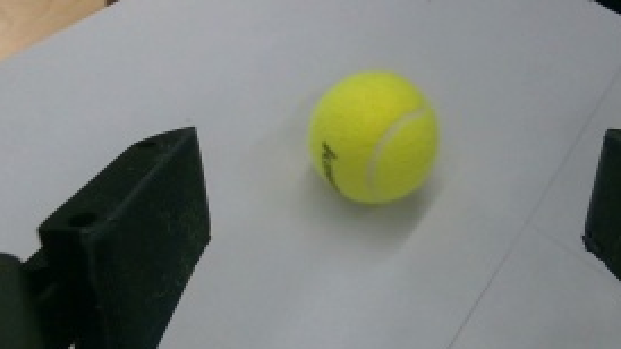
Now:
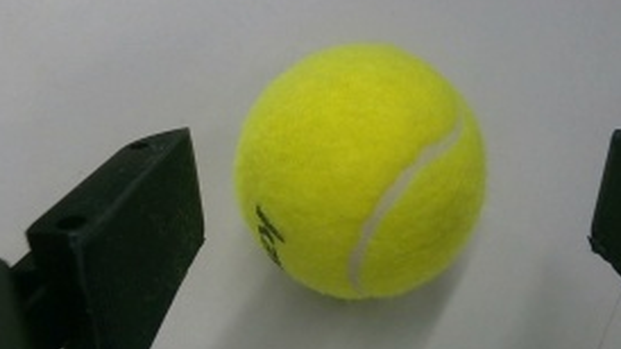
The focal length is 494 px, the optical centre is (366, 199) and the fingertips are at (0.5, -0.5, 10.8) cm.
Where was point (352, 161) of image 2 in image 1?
[371, 116]
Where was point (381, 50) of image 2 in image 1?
[386, 73]
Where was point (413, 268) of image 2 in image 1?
[402, 174]
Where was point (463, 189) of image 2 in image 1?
[424, 136]
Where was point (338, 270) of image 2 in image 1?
[362, 173]
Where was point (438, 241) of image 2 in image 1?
[414, 160]
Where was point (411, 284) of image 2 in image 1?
[400, 189]
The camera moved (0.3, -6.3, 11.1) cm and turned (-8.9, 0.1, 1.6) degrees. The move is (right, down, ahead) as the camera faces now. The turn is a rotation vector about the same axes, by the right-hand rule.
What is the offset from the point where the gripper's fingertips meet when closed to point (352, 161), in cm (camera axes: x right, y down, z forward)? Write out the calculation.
Same point in image 1: (371, 116)
Lens distortion: small
With the camera's turn undone = (371, 116) rotated by (8.9, -0.1, -1.6) degrees = (367, 34)
Disparity in y = 34 - 161 = -127 px
Pixels from centre = 34 - 199 = -165 px
Depth = (focal length × move down - pixels from centre × move ahead) / disparity = (494 × (-6.3) - (-165) × 11.1) / (-127) = (-3112.2 - (-1831.5)) / (-127) = -1280.7 / (-127) = 10.1 cm
Right of the camera = (x - centre x) × depth / focal length = (352 - 366) × 10.1 / 494 = -0.3 cm
Down from the camera = (y - centre y) × depth / focal length = (161 - 199) × 10.1 / 494 = -0.8 cm
Offset = (right, down, depth) - fingertips = (-0.3, -0.8, 10.1) - (0.5, -0.5, 10.8) = (-0.8, -0.3, -0.7) cm
Between the fingers? yes
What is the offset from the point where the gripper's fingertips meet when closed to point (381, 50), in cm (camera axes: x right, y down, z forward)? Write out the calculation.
Same point in image 1: (386, 73)
Lens distortion: small
With the camera's turn undone = (386, 73) rotated by (8.9, -0.1, -1.6) degrees = (381, -13)
Disparity in y = -13 - 50 = -63 px
Pixels from centre = -13 - 199 = -212 px
Depth = (focal length × move down - pixels from centre × move ahead) / disparity = (494 × (-6.3) - (-212) × 11.1) / (-63) = (-3112.2 - (-2353.2)) / (-63) = -759 / (-63) = 12.0 cm
Right of the camera = (x - centre x) × depth / focal length = (381 - 366) × 12.0 / 494 = 0.4 cm
Down from the camera = (y - centre y) × depth / focal length = (50 - 199) × 12.0 / 494 = -3.6 cm
Offset = (right, down, depth) - fingertips = (0.4, -3.6, 12.0) - (0.5, -0.5, 10.8) = (-0.1, -3.1, 1.2) cm
Between the fingers? no
